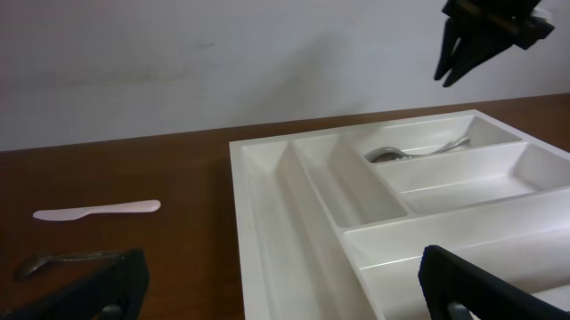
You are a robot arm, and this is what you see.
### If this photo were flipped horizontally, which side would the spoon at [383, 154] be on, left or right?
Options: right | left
left

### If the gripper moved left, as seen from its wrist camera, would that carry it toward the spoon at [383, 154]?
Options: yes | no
no

